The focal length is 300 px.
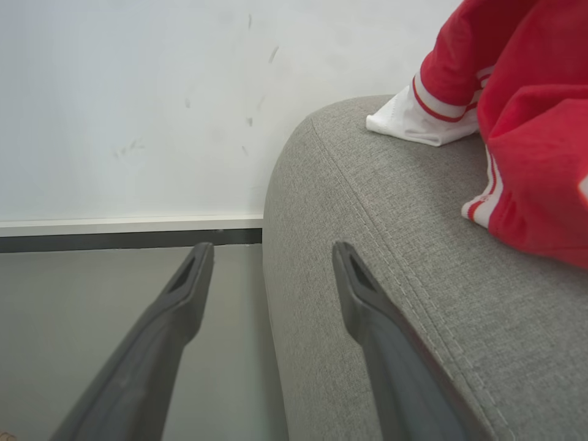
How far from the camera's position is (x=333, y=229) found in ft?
0.649

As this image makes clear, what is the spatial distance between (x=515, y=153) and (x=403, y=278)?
0.069m

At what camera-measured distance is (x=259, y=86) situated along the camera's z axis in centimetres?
42.9

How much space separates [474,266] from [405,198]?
2.26 inches

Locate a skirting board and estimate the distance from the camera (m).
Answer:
[75,226], 0.496 m

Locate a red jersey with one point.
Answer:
[553,91]

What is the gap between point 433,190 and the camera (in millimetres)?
174

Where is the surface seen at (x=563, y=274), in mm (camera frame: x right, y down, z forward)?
(111, 22, 120)

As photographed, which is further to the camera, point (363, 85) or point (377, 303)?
point (363, 85)

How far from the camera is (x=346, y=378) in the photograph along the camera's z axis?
14.7cm

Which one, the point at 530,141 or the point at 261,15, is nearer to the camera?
the point at 530,141

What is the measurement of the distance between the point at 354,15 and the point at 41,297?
2.067 feet

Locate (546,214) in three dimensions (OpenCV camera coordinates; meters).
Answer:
(0.092, -0.002, 0.108)

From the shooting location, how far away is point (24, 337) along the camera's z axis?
397 mm

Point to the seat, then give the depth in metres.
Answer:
(411,245), 0.154 metres

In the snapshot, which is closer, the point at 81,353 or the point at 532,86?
the point at 532,86

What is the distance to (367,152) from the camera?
222 mm

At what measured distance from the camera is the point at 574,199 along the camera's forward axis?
9.7cm

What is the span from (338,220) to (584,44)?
135 mm

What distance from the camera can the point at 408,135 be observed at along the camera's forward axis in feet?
0.717
